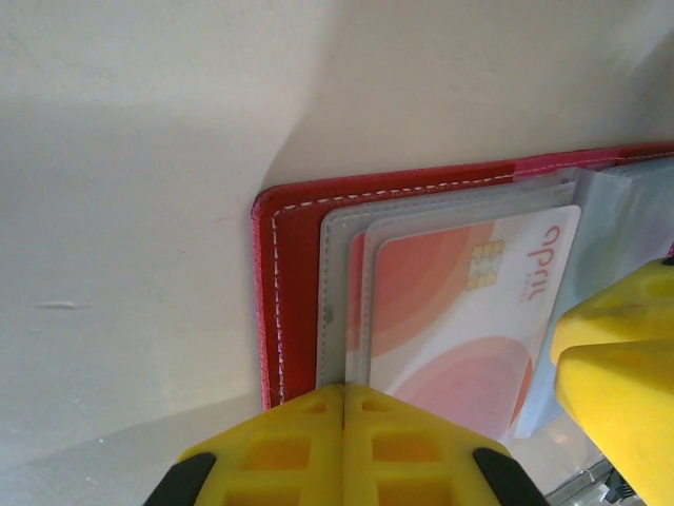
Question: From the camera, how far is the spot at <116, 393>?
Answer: 7.2 centimeters.

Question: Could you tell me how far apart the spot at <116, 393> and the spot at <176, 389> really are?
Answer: 1.0 centimeters.

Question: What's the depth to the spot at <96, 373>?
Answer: 6.8 centimeters.

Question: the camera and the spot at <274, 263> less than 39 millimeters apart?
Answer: No.

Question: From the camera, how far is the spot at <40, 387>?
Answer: 6.5 centimeters.

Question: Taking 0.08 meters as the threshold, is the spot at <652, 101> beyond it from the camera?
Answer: Yes.

